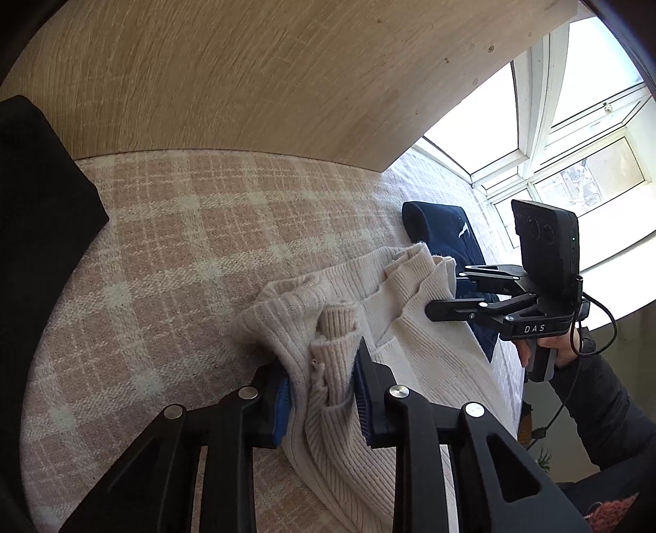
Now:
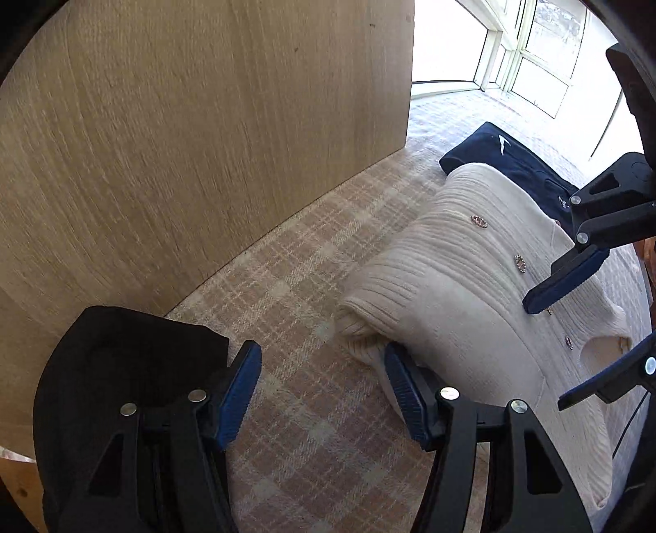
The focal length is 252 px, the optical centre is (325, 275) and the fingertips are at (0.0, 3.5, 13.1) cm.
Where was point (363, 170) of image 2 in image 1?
[335, 162]
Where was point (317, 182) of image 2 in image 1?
[292, 137]
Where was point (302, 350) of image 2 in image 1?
[172, 275]
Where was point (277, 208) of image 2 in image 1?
[243, 131]
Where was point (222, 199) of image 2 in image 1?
[205, 83]
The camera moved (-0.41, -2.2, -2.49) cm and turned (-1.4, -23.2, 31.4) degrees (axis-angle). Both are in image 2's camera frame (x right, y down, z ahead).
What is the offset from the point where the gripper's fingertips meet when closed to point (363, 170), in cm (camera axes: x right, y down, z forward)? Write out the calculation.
Match in image 1: (335, 162)
Lens distortion: small
With the camera's turn undone = (335, 162) rotated by (1.4, 23.2, -31.4) degrees = (370, 133)
Parallax in y = 133 − 170 = -37 px
Pixels from centre = 133 − 275 = -142 px
Depth = (focal length × move down − pixels from centre × move ahead) / parallax = (252 × (-2.2) − (-142) × (-2.49)) / (-37) = (-554.4 − 353.58) / (-37) = -907.98 / (-37) = 24.5 cm
Right of the camera ≈ 3.9 cm
Down from the camera ≈ -11.0 cm
Offset = (right, down, depth) − fingertips = (3.9, -11.0, 24.5) − (0.0, 3.5, 13.1) = (3.9, -14.5, 11.4) cm
Between the fingers? no
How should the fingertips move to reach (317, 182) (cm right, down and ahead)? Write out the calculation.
Match in image 1: (292, 137)
Lens distortion: too large to triangulate
Depth by eye ≈ 20.6 cm
Right of the camera ≈ -0.7 cm
Down from the camera ≈ -8.0 cm
Offset = (right, down, depth) − fingertips = (-0.7, -8.0, 20.6) − (0.0, 3.5, 13.1) = (-0.7, -11.5, 7.5) cm
Between the fingers? no
